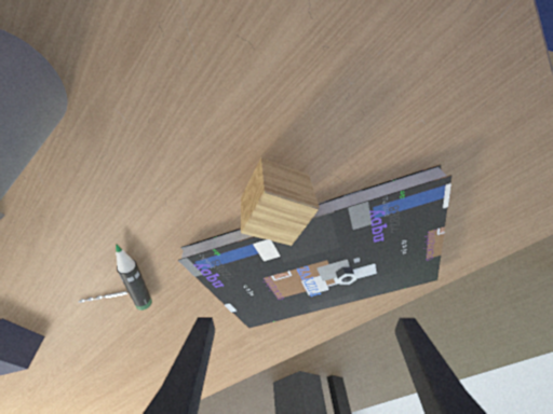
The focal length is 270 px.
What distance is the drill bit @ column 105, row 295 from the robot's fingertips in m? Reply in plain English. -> Something like 0.229 metres.
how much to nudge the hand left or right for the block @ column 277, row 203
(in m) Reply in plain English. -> It's 0.014 metres to the left.
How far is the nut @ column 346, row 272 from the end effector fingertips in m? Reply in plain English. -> Something like 0.127 metres.
